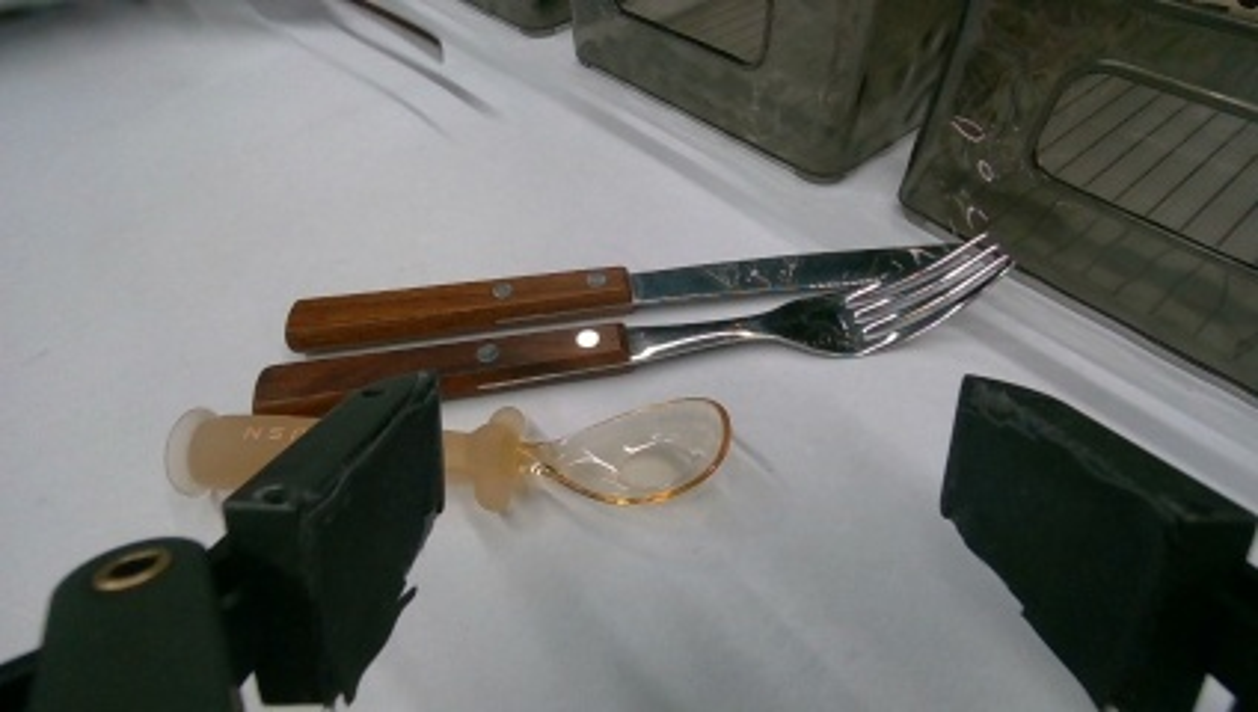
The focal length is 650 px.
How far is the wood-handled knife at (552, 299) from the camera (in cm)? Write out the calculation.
True size ≈ 18.8 cm
Opposite edges: (285, 327), (934, 259)
Size in pixels = √((934 - 285)² + (327 - 259)²) = 653 px
Distance from the camera = focal length · true size / size in pixels = 650 · 18.8 / 653 = 18.7 cm
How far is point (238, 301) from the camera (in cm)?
20.2
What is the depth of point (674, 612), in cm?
13.2
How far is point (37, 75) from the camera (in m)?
0.320
